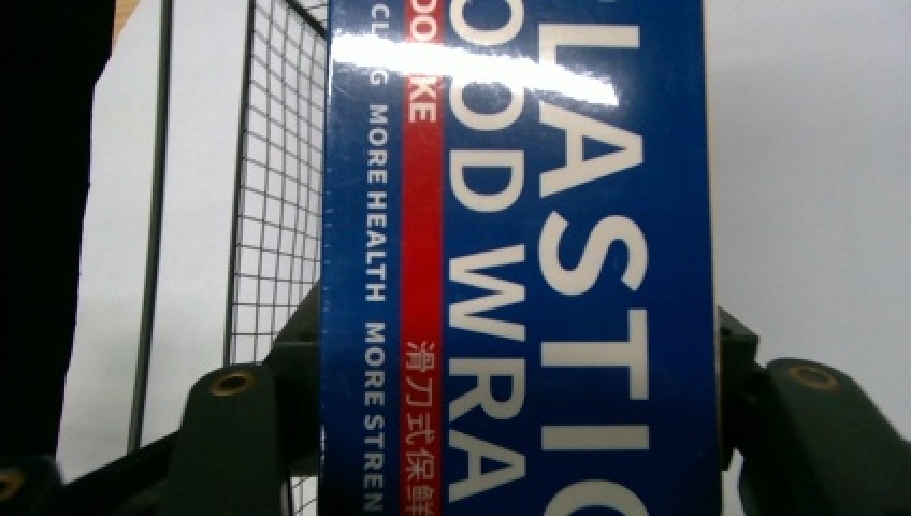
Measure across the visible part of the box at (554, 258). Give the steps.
Real size ≈ 4.6 cm
Edge pixels: (325, 258), (710, 258)
Size in the image = 710 - 325 = 385 px
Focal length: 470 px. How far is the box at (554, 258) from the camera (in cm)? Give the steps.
Distance from the camera = focal length · real size / size in the image = 470 · 4.6 / 385 = 5.6 cm
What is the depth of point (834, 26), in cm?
20.6
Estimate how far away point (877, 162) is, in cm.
19.6
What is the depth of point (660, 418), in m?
0.055
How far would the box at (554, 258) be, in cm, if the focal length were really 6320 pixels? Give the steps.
Distance from the camera = focal length · real size / size in the image = 6320 · 4.6 / 385 = 75.5 cm
